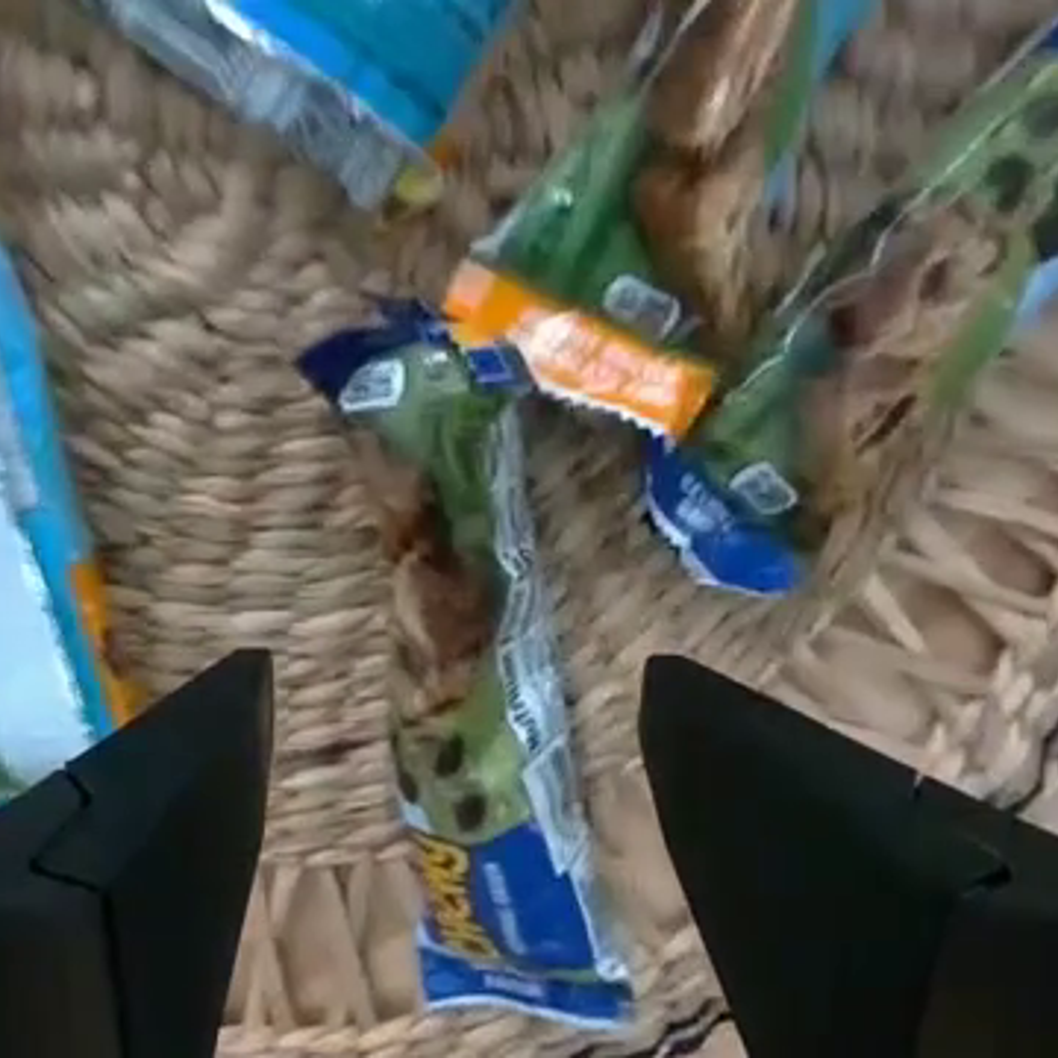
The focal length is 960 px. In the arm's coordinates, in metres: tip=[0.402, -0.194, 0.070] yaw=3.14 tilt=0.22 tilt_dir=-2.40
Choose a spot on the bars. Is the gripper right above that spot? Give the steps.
Bars: pixel (471, 677)
Going straight down, the gripper lands at: (412, 608)
Gap right in the picture: about 0.009 m
Gap up in the picture: about -0.011 m
Picture right, in the arm's axes = (cos(yaw), sin(yaw)) = (cos(3.14), sin(3.14)) = (-1.000, 0.002)
Picture up, in the arm's axes = (-sin(yaw), cos(yaw)) = (-0.002, -1.000)
Move = gap right * picture right + gap up * picture up = 0.009 * (-1.000, 0.002) + (-0.011) * (-0.002, -1.000) = (-0.009, 0.011) m
New position = tip + move = (0.402, -0.194) + (-0.009, 0.011) = (0.393, -0.183) m
Distance to move = sqrt((-0.009)^2 + 0.011^2) = 0.014 m
Lined up (within 0.02 m)? 0.014 < 0.02, so yes
